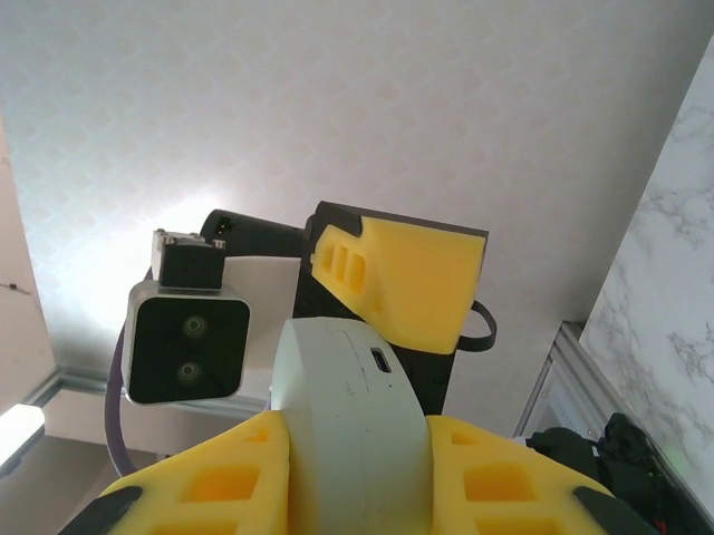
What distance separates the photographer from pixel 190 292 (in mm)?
163

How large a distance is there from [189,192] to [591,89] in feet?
2.013

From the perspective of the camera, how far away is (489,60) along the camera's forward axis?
606 millimetres

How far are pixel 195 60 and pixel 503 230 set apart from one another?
1.710 ft

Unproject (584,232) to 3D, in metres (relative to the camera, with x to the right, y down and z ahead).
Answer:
(0.364, -0.062, 0.703)

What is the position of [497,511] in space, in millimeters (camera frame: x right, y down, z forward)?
(18, 32, 57)

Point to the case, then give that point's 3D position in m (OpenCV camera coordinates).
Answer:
[351, 412], at (-0.001, 0.024, 0.075)

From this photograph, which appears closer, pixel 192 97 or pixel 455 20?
pixel 455 20

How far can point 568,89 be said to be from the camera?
0.620 meters

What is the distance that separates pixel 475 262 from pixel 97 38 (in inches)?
27.78

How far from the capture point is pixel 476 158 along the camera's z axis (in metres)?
0.658

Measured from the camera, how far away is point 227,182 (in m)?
0.676

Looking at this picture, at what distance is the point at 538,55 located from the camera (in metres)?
0.603

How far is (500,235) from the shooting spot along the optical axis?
0.707 metres

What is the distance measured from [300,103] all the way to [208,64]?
137mm

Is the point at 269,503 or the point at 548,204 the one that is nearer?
the point at 269,503

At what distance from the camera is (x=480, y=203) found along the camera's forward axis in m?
0.686
